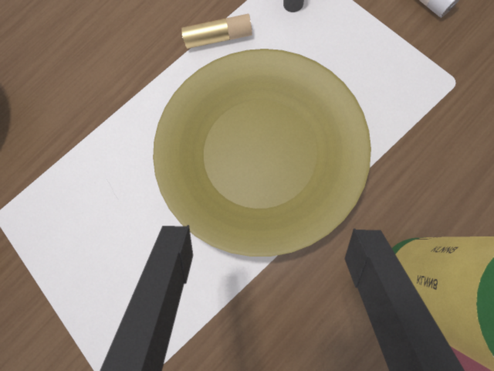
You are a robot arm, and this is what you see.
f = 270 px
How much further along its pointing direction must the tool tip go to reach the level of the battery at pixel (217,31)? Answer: 7.6 inches or so.
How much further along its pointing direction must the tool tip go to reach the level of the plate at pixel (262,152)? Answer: 4.7 inches or so.
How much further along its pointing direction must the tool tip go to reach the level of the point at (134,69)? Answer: 7.6 inches or so.
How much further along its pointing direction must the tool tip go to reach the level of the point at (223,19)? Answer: 7.8 inches or so.
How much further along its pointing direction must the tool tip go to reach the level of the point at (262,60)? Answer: 6.4 inches or so.
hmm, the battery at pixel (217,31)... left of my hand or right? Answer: That's left.
